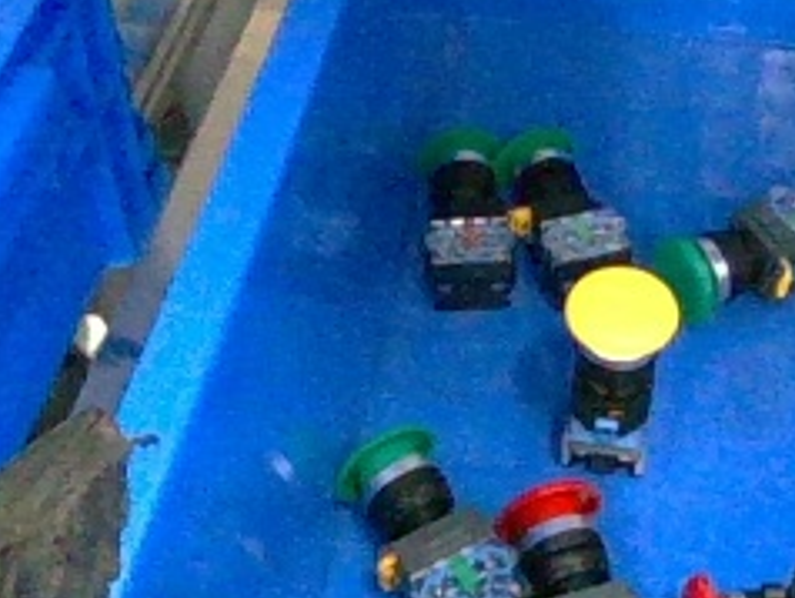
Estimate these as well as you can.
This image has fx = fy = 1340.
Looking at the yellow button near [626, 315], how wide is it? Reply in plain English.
Approximately 42 mm.

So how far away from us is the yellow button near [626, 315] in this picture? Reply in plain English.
Roughly 496 mm from the viewpoint.

